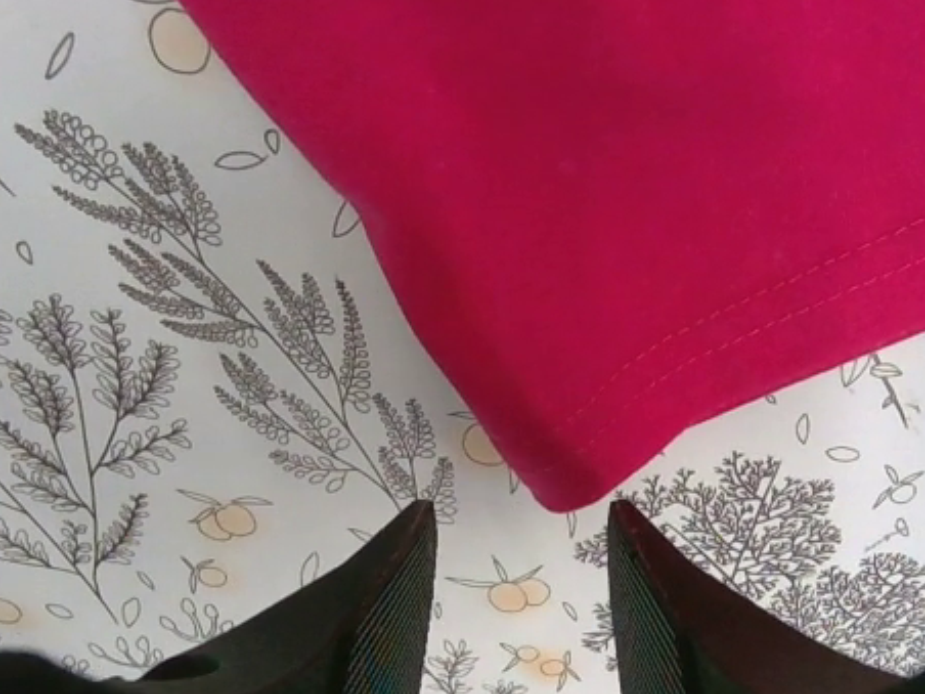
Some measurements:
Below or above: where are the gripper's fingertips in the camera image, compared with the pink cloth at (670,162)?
Below
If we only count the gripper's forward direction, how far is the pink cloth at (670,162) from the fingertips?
1.3 inches
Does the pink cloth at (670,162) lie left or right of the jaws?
Right
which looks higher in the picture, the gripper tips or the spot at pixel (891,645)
The gripper tips
